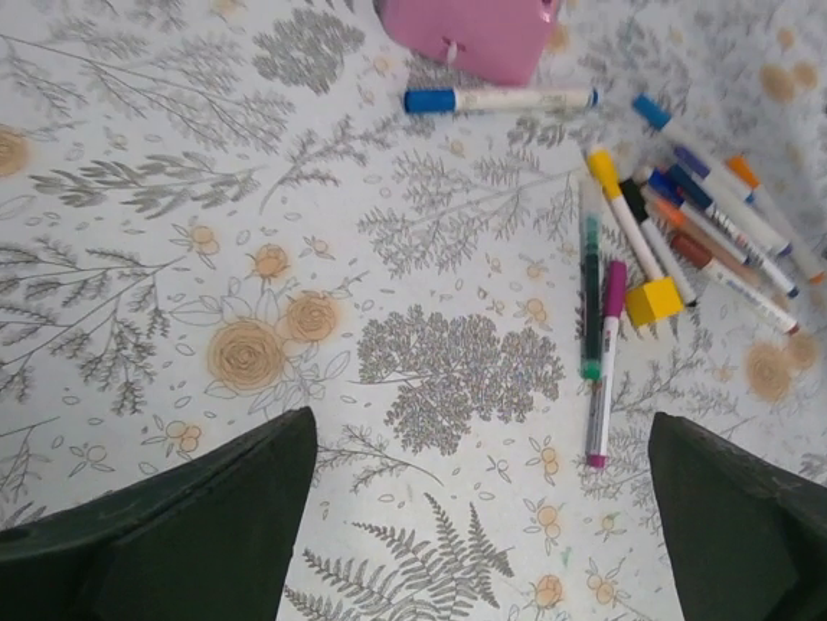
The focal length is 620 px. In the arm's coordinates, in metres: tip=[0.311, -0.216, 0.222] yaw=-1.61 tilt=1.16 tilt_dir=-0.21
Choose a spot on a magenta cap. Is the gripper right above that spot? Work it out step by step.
Magenta cap: pixel (615, 273)
Spot straight below the gripper: (346, 476)
Gap right in the image ≈ 0.171 m
Gap up in the image ≈ 0.141 m
Image right, in the arm's axes = (cos(yaw), sin(yaw)) = (cos(-1.61), sin(-1.61)) = (-0.039, -0.999)
Image up, in the arm's axes = (-sin(yaw), cos(yaw)) = (0.999, -0.039)
Move = gap right * image right + gap up * image up = 0.171 * (-0.039, -0.999) + 0.141 * (0.999, -0.039) = (0.134, -0.176) m
Target = tip + move = (0.311, -0.216) + (0.134, -0.176) = (0.445, -0.392) m
Distance to move = sqrt(0.134^2 + (-0.176)^2) = 0.221 m
Lined up (within 0.02 m)? 0.221 >= 0.02, so no
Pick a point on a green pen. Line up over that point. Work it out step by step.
Green pen: pixel (591, 193)
Spot straight below the gripper: (346, 476)
Gap right in the image ≈ 0.156 m
Gap up in the image ≈ 0.200 m
Image right, in the arm's axes = (cos(yaw), sin(yaw)) = (cos(-1.61), sin(-1.61)) = (-0.039, -0.999)
Image up, in the arm's axes = (-sin(yaw), cos(yaw)) = (0.999, -0.039)
Move = gap right * image right + gap up * image up = 0.156 * (-0.039, -0.999) + 0.200 * (0.999, -0.039) = (0.194, -0.164) m
Target = tip + move = (0.311, -0.216) + (0.194, -0.164) = (0.505, -0.380) m
Distance to move = sqrt(0.194^2 + (-0.164)^2) = 0.254 m
Lined up already (within 0.02 m)? 0.254 >= 0.02, so no
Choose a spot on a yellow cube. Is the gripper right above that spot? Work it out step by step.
Yellow cube: pixel (654, 301)
Spot straight below the gripper: (346, 476)
Gap right in the image ≈ 0.190 m
Gap up in the image ≈ 0.119 m
Image right, in the arm's axes = (cos(yaw), sin(yaw)) = (cos(-1.61), sin(-1.61)) = (-0.039, -0.999)
Image up, in the arm's axes = (-sin(yaw), cos(yaw)) = (0.999, -0.039)
Move = gap right * image right + gap up * image up = 0.190 * (-0.039, -0.999) + 0.119 * (0.999, -0.039) = (0.111, -0.194) m
Target = tip + move = (0.311, -0.216) + (0.111, -0.194) = (0.422, -0.410) m
Distance to move = sqrt(0.111^2 + (-0.194)^2) = 0.224 m
Lined up (within 0.02 m)? 0.224 >= 0.02, so no
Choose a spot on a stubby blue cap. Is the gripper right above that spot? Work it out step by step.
Stubby blue cap: pixel (421, 100)
Spot straight below the gripper: (346, 476)
Gap right in the image ≈ 0.029 m
Gap up in the image ≈ 0.235 m
Image right, in the arm's axes = (cos(yaw), sin(yaw)) = (cos(-1.61), sin(-1.61)) = (-0.039, -0.999)
Image up, in the arm's axes = (-sin(yaw), cos(yaw)) = (0.999, -0.039)
Move = gap right * image right + gap up * image up = 0.029 * (-0.039, -0.999) + 0.235 * (0.999, -0.039) = (0.234, -0.038) m
Target = tip + move = (0.311, -0.216) + (0.234, -0.038) = (0.545, -0.254) m
Distance to move = sqrt(0.234^2 + (-0.038)^2) = 0.237 m
Lined up (within 0.02 m)? 0.237 >= 0.02, so no
